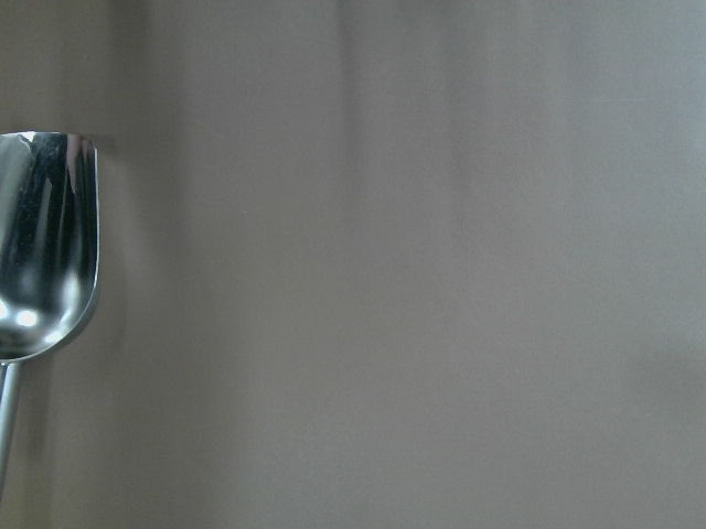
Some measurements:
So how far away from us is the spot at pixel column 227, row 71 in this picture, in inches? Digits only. 13.4
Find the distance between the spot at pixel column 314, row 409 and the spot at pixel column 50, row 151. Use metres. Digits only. 0.239
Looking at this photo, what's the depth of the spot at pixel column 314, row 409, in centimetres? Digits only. 34.0
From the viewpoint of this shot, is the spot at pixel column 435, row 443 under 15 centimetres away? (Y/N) N
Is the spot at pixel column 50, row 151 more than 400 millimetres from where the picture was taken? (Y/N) N
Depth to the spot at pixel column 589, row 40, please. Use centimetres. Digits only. 34.6
